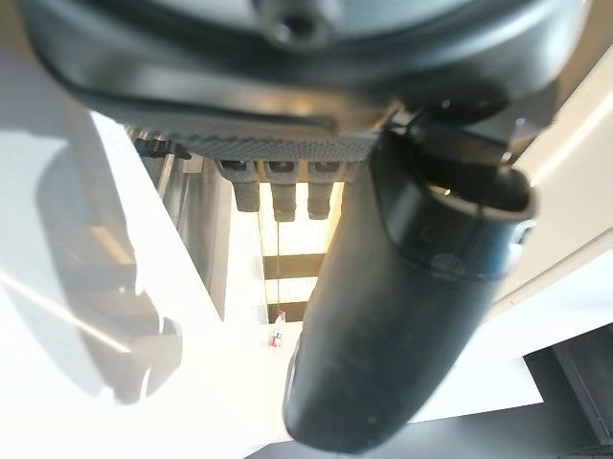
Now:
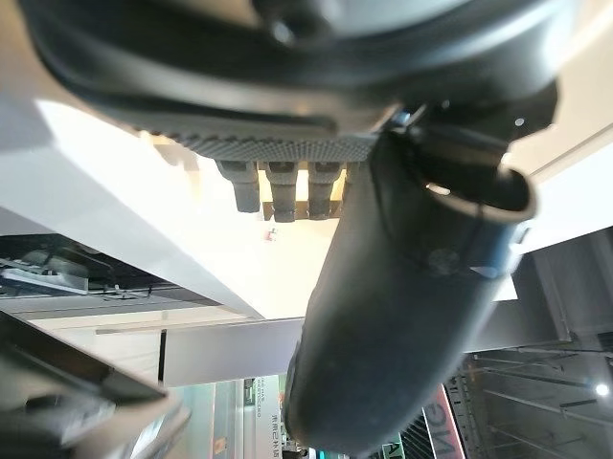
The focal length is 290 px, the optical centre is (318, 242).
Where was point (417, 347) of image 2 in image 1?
on the gripper
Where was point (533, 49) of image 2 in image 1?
on the gripper
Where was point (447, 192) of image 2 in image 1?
on the gripper
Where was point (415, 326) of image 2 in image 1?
on the gripper
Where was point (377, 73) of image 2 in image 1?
on the gripper
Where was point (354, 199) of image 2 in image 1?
on the gripper
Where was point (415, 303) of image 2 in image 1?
on the gripper
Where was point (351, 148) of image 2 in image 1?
on the gripper
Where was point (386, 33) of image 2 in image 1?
on the gripper
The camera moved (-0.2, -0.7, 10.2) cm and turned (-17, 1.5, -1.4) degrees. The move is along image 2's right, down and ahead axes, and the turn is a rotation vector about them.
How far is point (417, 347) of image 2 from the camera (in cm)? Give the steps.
In image 1: it moves with the camera, so can't triangulate
Depth ≈ 6.4 cm
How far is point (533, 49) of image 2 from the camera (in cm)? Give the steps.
In image 1: it moves with the camera, so can't triangulate
Depth ≈ 4.4 cm
